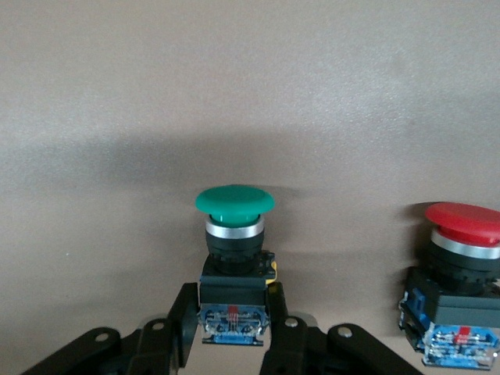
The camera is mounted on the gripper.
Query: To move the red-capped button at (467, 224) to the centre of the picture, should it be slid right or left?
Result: Left
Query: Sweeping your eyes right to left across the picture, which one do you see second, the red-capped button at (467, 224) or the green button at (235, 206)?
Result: The green button
